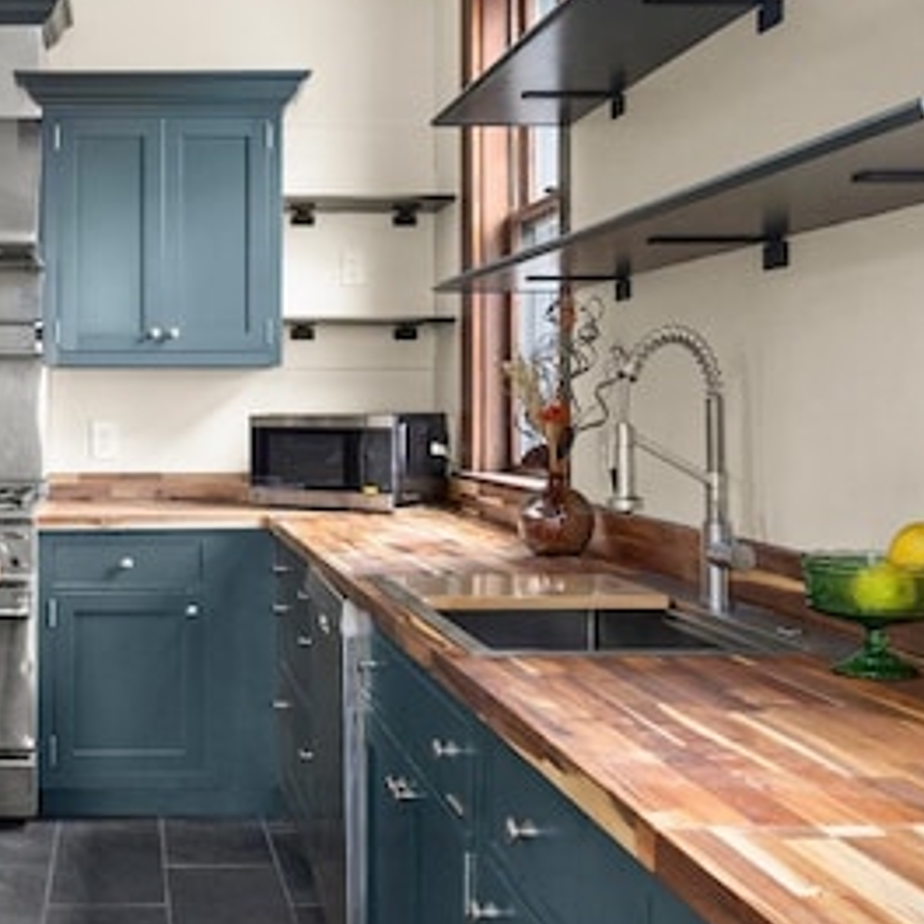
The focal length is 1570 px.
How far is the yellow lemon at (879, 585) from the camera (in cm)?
188.2
